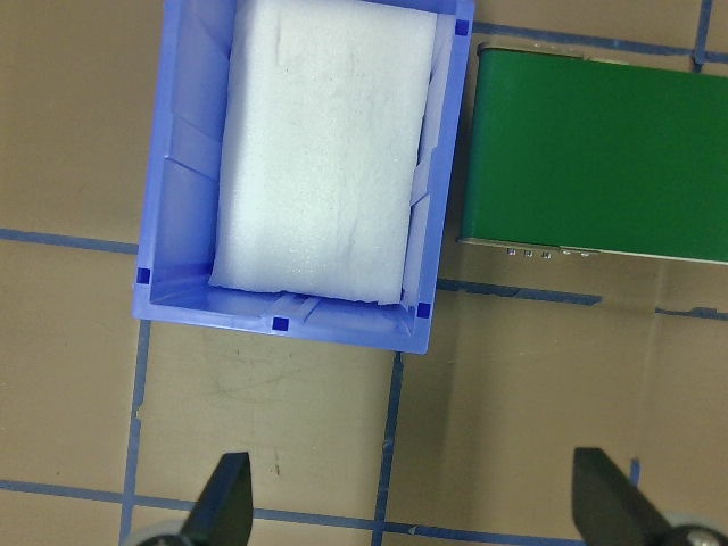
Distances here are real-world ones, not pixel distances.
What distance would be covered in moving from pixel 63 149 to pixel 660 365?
0.594 m

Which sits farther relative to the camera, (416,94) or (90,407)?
(90,407)

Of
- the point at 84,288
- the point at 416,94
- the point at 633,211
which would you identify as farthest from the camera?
the point at 84,288

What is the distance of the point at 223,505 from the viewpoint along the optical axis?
0.119 m

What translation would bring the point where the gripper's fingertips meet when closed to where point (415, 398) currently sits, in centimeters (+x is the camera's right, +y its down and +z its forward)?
(3.4, 6.0, 34.0)

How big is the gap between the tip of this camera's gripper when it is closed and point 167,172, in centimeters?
27.8

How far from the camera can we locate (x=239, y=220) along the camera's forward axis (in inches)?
17.92

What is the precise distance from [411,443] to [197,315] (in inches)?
9.94

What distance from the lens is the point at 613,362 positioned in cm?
50.1

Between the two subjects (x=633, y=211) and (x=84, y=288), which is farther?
(x=84, y=288)

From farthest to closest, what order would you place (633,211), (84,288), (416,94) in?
(84,288), (416,94), (633,211)

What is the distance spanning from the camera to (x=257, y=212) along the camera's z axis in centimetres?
45.5

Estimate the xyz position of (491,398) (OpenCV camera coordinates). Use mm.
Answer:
(119, 117, 501)

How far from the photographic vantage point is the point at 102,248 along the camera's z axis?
0.489 meters

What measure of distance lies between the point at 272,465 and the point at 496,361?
0.235 meters

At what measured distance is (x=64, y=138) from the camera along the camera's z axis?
0.483 m

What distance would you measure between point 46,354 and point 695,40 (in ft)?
2.205

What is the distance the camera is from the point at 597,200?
41.9cm

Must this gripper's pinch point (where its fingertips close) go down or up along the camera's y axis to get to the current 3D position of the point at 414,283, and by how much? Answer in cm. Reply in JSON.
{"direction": "up", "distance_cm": 5.1}

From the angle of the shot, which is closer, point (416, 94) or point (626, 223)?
point (626, 223)

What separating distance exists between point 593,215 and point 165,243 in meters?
0.326

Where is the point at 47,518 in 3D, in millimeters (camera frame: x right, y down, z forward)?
(-306, 233, 502)

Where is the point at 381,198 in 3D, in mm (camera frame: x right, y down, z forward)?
(13, -66, 457)

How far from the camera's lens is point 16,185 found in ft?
1.589

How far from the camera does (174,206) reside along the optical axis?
0.377m

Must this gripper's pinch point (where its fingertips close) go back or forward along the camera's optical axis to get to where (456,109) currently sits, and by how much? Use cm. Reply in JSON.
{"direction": "forward", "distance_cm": 19.0}

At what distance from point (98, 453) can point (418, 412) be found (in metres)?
0.305
